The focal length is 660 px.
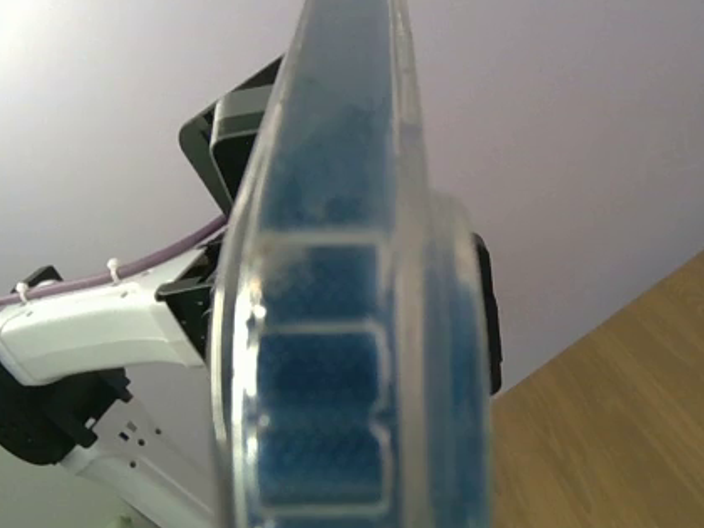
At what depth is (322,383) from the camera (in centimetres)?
5.2

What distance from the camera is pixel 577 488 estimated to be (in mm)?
594

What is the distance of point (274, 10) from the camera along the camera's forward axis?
72.1 centimetres

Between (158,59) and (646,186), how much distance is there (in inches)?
23.12

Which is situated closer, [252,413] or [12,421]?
[252,413]

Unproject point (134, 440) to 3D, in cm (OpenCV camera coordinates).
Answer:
(-17.0, 13.8, 51.3)

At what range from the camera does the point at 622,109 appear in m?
0.760

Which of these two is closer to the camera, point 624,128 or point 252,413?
point 252,413

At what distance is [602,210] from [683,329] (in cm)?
18.7

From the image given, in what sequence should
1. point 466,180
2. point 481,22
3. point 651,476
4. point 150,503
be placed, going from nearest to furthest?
1. point 150,503
2. point 651,476
3. point 481,22
4. point 466,180

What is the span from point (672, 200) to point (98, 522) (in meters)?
0.877

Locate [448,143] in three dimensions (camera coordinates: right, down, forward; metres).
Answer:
(0.113, -0.140, 0.767)

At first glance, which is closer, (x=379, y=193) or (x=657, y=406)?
(x=379, y=193)

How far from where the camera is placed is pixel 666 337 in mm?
674

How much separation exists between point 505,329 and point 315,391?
0.806 m

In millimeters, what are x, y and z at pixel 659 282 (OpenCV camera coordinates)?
(363, 22, 761)

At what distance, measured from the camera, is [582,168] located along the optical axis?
2.553 ft

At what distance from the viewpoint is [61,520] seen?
0.944m

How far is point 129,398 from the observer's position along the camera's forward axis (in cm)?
52.5

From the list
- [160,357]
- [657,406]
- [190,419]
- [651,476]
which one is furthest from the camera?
[190,419]

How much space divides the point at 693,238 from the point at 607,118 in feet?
0.626

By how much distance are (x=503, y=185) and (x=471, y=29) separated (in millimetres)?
181

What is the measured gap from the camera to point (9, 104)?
0.745 meters
